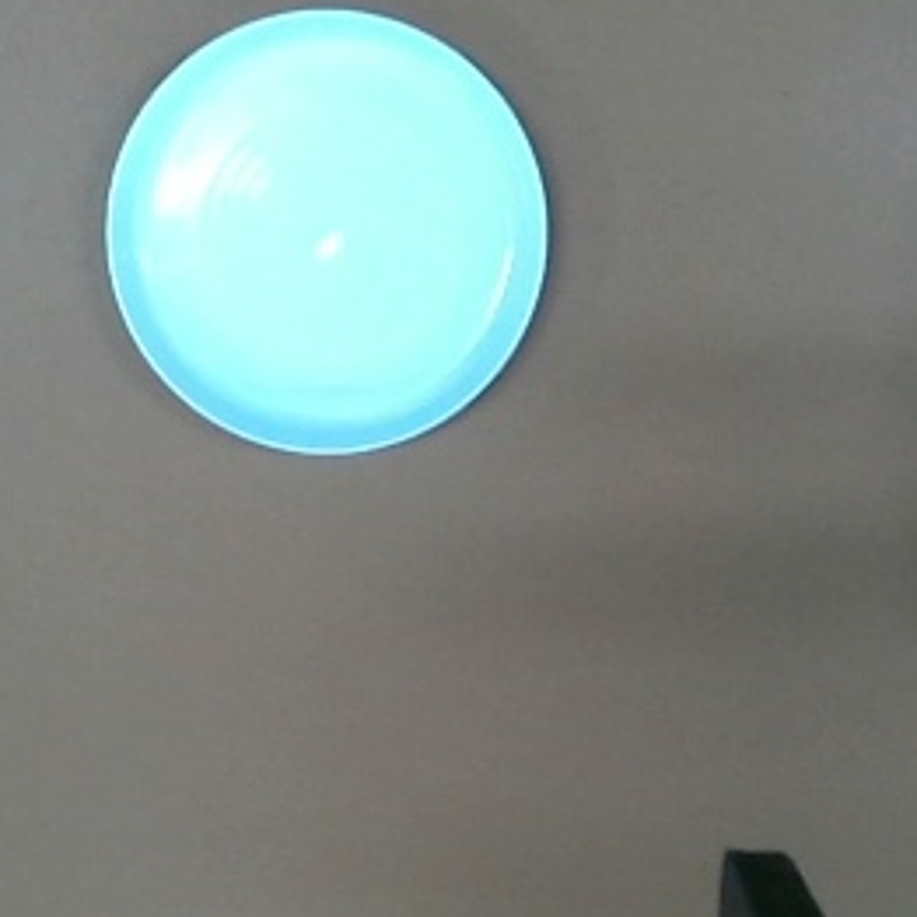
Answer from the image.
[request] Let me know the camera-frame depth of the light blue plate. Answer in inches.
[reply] 22.9 inches
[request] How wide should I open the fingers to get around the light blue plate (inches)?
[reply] 7.3 inches
